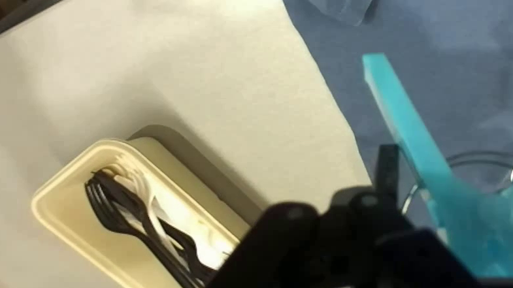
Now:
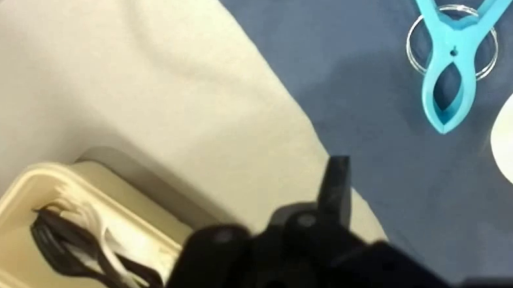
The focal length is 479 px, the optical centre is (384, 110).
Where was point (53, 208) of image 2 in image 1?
[108, 171]
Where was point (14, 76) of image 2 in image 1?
[91, 54]
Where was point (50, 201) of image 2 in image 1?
[107, 165]
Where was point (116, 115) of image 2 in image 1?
[178, 101]
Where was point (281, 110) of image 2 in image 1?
[328, 120]
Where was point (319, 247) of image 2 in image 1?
on the gripper
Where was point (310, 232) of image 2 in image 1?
on the gripper
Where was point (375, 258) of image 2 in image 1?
on the gripper
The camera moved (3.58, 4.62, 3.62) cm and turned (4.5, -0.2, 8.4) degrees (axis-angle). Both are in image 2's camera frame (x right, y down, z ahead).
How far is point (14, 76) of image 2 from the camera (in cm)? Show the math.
Same point in image 1: (91, 54)
Lens distortion: small
Without the rotation = (91, 54) rotated by (-4.5, 0.2, -8.4) degrees = (92, 135)
Parallax in x = 92 - 14 = 78 px
Pixels from centre = 92 - 384 = -292 px
Depth = (focal length * move right - pixels from centre * move ahead) / parallax = (479 * 3.58 - (-292) * 3.62) / 78 = (1714.82 - (-1057.04)) / 78 = 2771.86 / 78 = 35.5 cm
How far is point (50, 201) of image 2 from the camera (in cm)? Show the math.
Same point in image 1: (107, 165)
Lens distortion: small
Without the rotation = (107, 165) rotated by (-4.5, 0.2, -8.4) degrees = (119, 244)
Parallax in x = 119 - 50 = 69 px
Pixels from centre = 119 - 384 = -265 px
Depth = (focal length * move right - pixels from centre * move ahead) / parallax = (479 * 3.58 - (-265) * 3.62) / 69 = (1714.82 - (-959.3)) / 69 = 2674.12 / 69 = 38.8 cm
